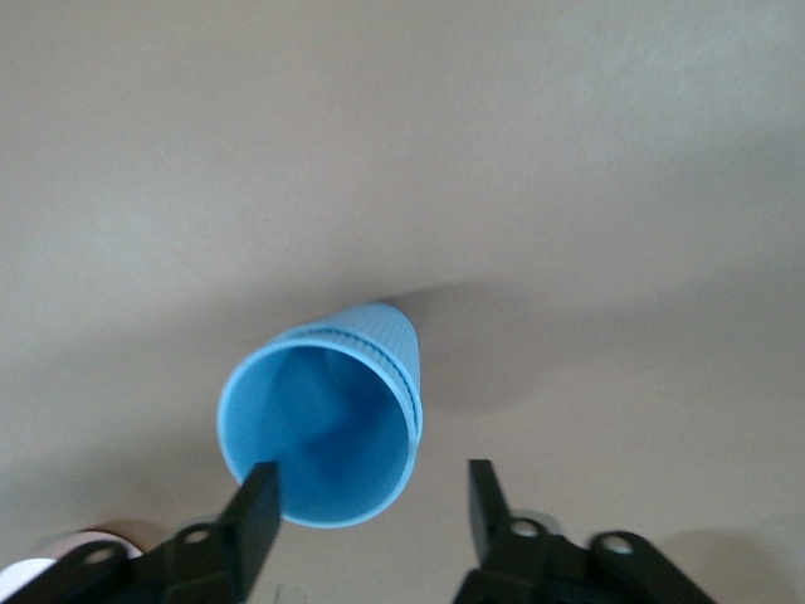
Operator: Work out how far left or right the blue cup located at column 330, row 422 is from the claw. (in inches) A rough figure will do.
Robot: 1 in left
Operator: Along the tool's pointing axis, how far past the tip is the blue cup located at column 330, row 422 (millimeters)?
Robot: about 92 mm
